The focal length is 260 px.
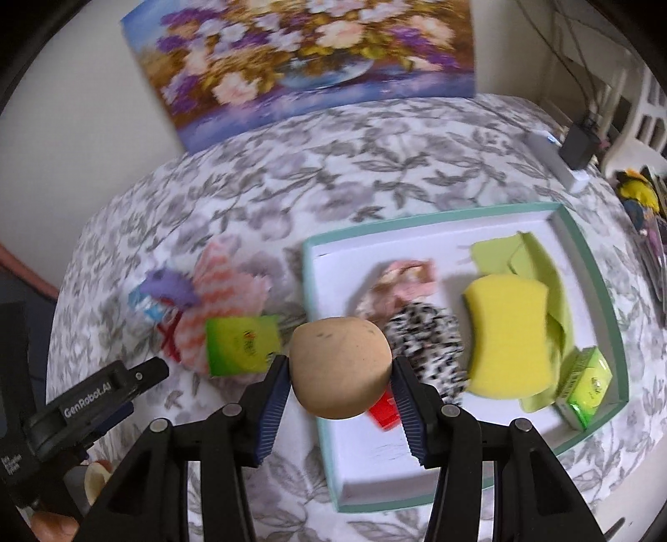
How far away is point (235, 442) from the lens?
0.208 feet

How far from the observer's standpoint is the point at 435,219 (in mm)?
219

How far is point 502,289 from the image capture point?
17.2 cm

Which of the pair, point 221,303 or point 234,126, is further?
point 234,126

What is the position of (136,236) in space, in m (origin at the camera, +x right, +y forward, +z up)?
(-0.368, 0.353, 0.104)

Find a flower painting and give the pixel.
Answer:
[309, 58]

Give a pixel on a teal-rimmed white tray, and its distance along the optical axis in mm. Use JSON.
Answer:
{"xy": [368, 458], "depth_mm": 173}

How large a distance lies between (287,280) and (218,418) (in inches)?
7.50

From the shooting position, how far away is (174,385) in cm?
22.9

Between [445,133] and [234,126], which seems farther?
[234,126]

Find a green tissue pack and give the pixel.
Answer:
[588,386]

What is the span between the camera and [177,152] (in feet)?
1.49

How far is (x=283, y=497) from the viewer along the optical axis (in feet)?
0.56

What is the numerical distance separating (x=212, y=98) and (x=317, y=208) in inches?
13.27

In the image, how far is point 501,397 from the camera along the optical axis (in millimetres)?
149

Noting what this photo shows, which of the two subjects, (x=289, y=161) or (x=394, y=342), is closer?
(x=394, y=342)

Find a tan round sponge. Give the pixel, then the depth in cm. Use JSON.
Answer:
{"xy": [340, 369], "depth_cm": 10.3}

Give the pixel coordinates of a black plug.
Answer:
(581, 144)

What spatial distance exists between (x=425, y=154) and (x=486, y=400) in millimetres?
297

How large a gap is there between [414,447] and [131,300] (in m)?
0.28

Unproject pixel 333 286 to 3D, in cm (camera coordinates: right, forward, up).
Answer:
(-0.4, 23.7, 0.6)

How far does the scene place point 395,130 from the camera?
317 millimetres

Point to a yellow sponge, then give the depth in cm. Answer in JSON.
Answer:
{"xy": [511, 334], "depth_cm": 15.9}
